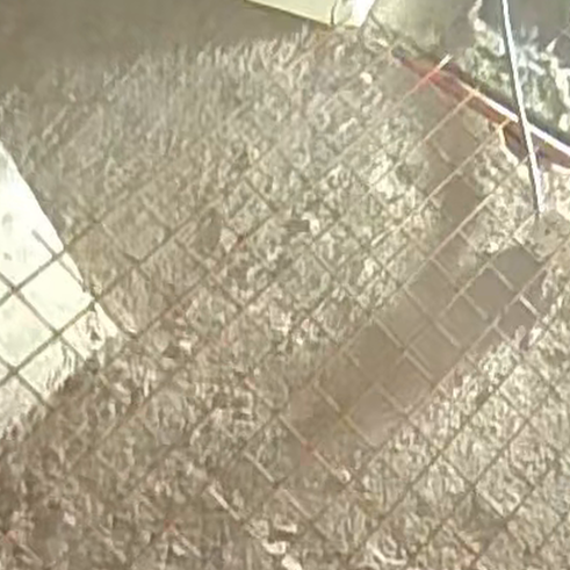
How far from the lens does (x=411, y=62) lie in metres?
1.587

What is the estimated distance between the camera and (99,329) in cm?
137.9

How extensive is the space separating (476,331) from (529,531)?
0.927ft

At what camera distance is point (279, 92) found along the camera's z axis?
5.244 ft

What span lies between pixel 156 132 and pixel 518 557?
89.8 centimetres

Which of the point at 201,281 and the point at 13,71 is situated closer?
the point at 201,281

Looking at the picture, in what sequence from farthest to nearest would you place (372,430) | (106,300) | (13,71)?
(13,71), (106,300), (372,430)

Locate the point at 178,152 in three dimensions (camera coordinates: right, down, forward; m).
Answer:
(-0.172, -0.214, 1.565)

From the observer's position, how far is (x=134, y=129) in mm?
1594

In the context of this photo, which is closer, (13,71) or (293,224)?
(293,224)

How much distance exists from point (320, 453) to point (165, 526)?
232 millimetres

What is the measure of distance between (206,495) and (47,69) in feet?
2.685

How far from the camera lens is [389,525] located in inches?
47.52

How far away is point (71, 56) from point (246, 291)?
0.561 m

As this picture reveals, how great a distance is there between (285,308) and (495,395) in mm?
340

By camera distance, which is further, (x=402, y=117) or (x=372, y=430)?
(x=402, y=117)

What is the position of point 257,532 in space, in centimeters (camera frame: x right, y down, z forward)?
(-3.8, 33.0, 122.9)

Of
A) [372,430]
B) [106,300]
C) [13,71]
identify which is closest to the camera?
[372,430]

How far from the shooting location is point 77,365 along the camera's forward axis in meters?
1.358

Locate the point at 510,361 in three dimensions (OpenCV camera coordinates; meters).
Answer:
(0.320, 0.108, 1.301)

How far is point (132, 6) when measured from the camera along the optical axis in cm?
172.6

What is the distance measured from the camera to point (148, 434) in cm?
132.0

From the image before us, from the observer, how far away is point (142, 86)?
64.41 inches
